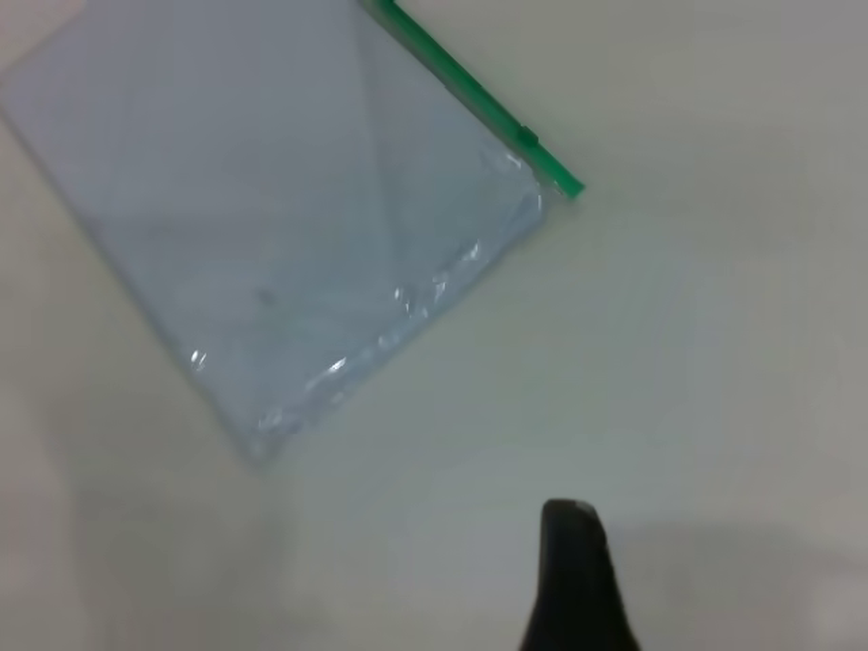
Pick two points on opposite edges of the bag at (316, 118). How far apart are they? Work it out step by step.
Real size ≈ 21.8 cm
Endpoints: (119, 278), (425, 31)
Size in the image = √((425 − 119)² + (278 − 31)²) = 393 px
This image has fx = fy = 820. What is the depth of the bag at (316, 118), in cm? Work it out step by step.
Distance = focal length × real size ÷ size in the image = 820 × 21.8 ÷ 393 = 45.5 cm
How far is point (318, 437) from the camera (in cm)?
41.5
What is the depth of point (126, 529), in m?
0.42
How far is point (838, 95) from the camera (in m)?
0.42
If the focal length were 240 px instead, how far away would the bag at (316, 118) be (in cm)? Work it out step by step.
Distance = focal length × real size ÷ size in the image = 240 × 21.8 ÷ 393 = 13.3 cm
